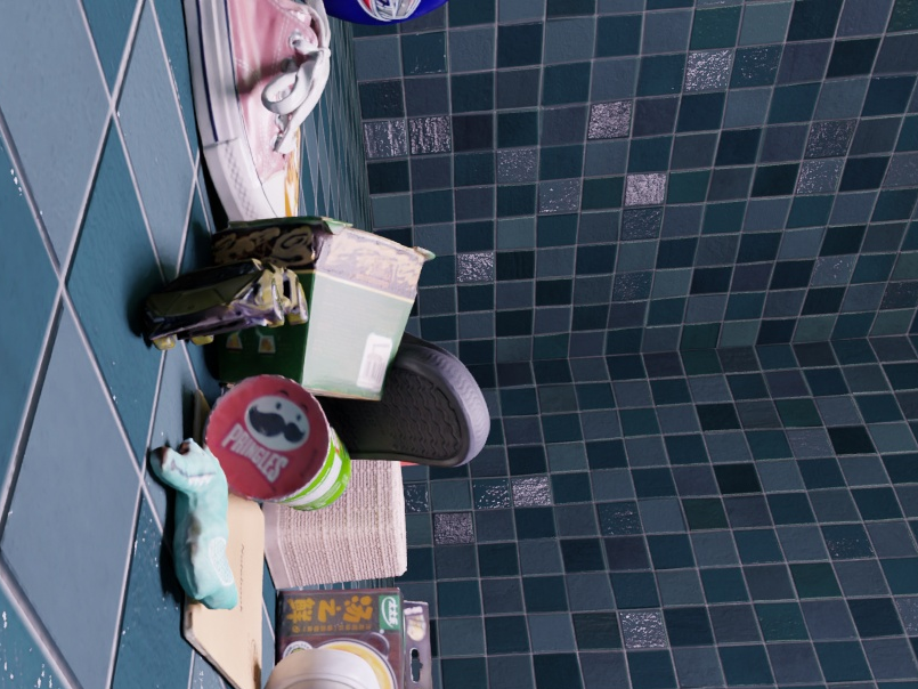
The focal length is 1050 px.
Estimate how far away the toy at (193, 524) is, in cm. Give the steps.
Endpoints: (182, 441), (224, 610)
Real size: about 9.1 cm
Apparent size = sqrt((224 - 182)^2 + (610 - 441)^2) = 174 px
Distance = focal length * real size / apparent size = 1050 * 9.1 / 174 = 54.9 cm
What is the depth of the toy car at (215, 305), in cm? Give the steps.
Endpoints: (142, 321), (303, 287)
Real size: about 8.8 cm
Apparent size = sqrt((303 - 142)^2 + (321 - 287)^2) = 165 px
Distance = focal length * real size / apparent size = 1050 * 8.8 / 165 = 56.0 cm
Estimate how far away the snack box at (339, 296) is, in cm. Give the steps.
Endpoints: (212, 255), (434, 255)
Real size: about 14.6 cm
Apparent size = 434 - 212 = 222 px
Distance = focal length * real size / apparent size = 1050 * 14.6 / 222 = 69.1 cm
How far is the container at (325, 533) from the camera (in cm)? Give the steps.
Endpoints: (264, 524), (405, 524)
Real size: about 11.7 cm
Apparent size = 405 - 264 = 141 px
Distance = focal length * real size / apparent size = 1050 * 11.7 / 141 = 87.1 cm
